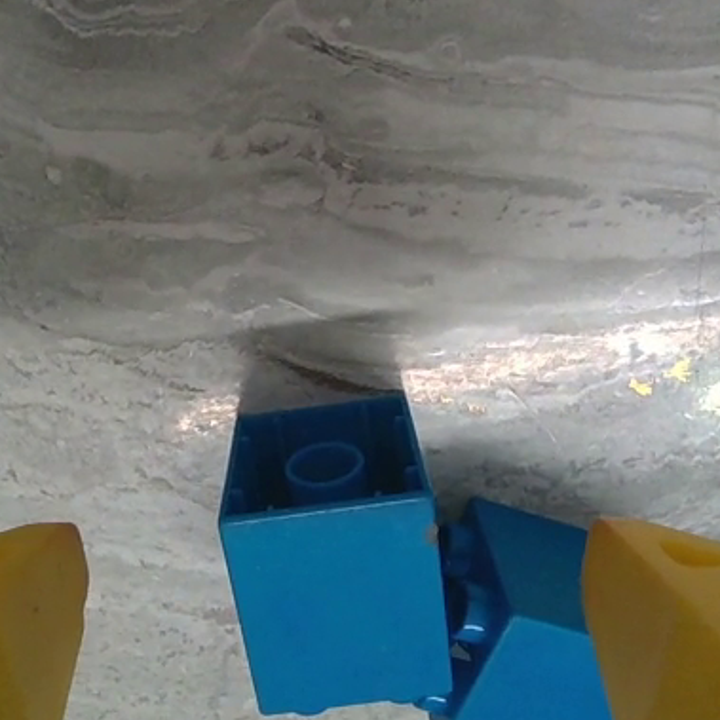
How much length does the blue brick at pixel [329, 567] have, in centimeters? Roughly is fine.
around 5 cm
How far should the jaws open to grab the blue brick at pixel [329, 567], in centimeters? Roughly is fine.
around 3 cm
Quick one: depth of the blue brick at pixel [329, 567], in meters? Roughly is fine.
around 0.11 m
